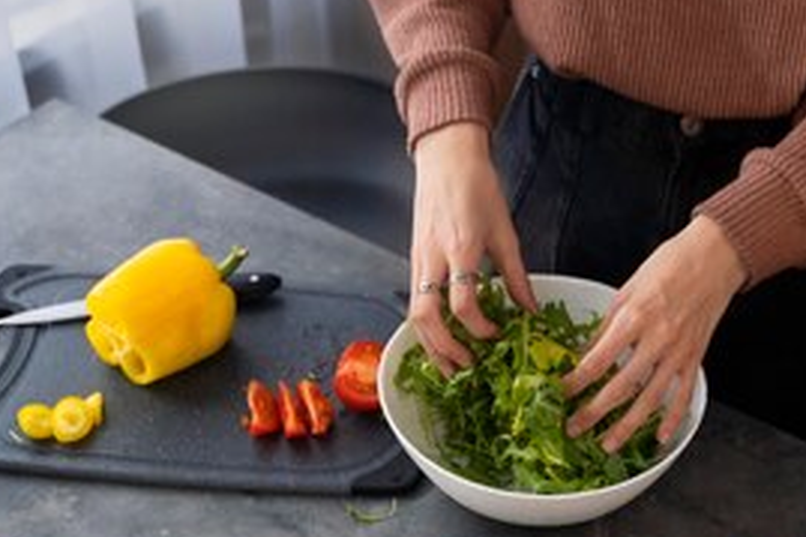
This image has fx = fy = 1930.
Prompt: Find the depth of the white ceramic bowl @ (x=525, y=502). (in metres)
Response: 1.21 m

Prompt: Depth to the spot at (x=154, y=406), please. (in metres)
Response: 1.34 m

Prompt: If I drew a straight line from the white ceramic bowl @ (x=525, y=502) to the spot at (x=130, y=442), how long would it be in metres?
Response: 0.29 m

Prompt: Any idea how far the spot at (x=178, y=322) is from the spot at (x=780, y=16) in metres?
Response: 0.46 m

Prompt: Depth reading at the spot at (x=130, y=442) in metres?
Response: 1.31 m

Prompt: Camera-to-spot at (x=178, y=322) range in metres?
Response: 1.34 m

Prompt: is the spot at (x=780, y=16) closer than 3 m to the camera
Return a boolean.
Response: true

